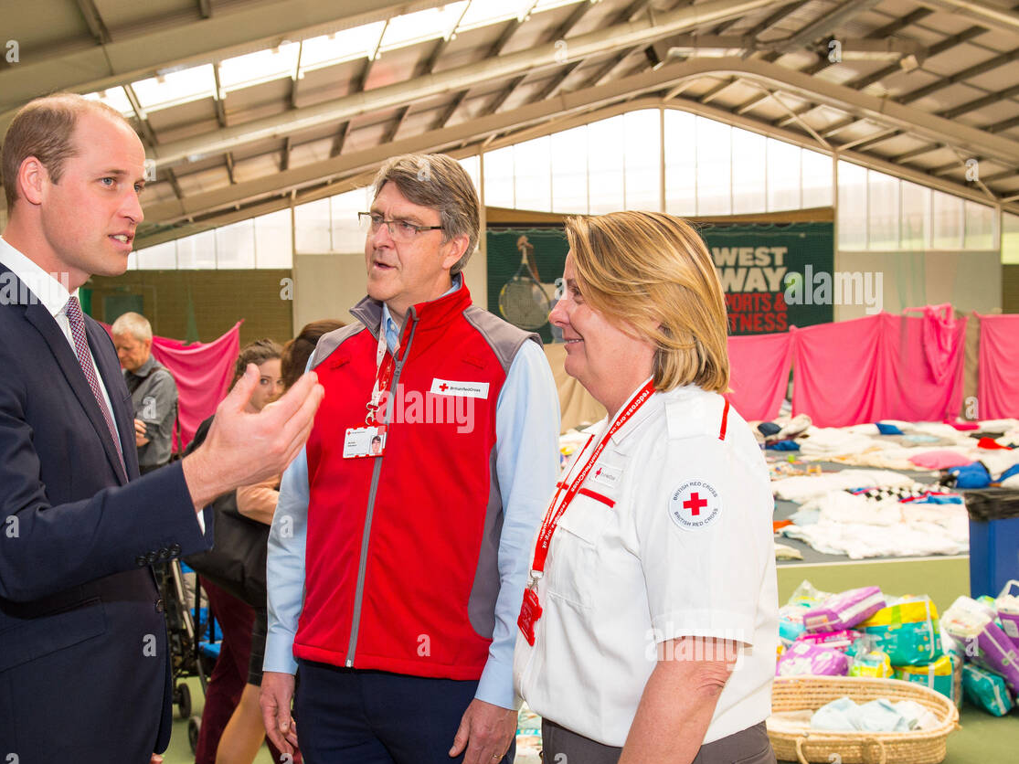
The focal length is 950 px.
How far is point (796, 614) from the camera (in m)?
4.727
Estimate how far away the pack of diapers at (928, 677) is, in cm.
425.4
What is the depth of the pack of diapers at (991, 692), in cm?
427.0
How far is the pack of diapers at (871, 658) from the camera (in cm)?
419.5
